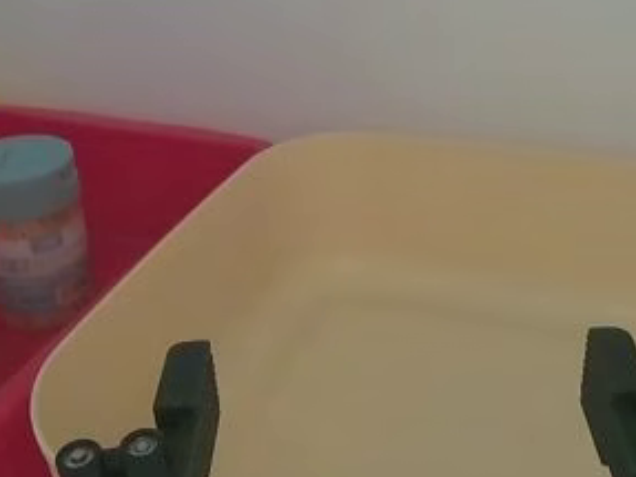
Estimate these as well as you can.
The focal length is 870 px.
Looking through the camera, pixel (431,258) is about 430 millimeters away.
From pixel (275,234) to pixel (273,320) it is 41 millimeters.
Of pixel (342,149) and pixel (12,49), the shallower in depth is pixel (342,149).
